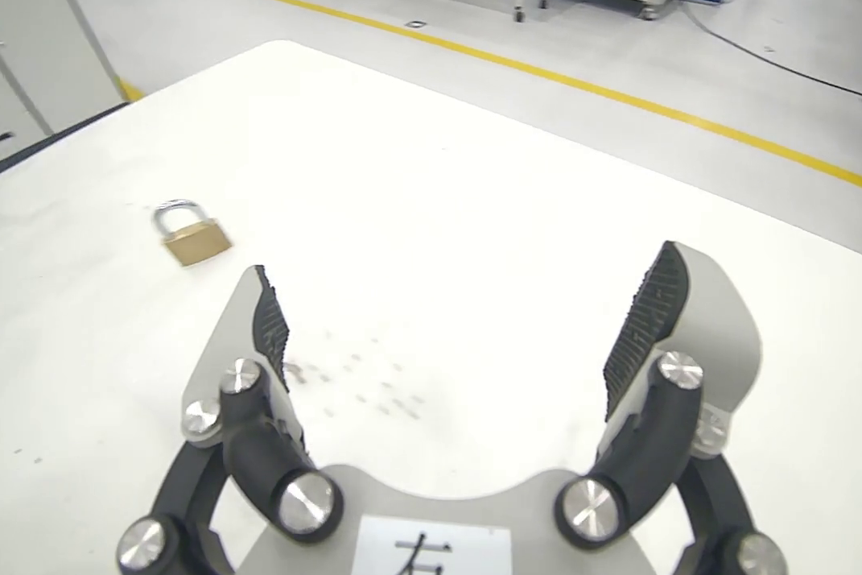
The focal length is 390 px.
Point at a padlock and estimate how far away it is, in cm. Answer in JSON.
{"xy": [198, 241], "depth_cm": 32.4}
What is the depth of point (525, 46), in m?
2.341
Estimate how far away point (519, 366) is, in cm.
25.9
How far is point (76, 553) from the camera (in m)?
0.194
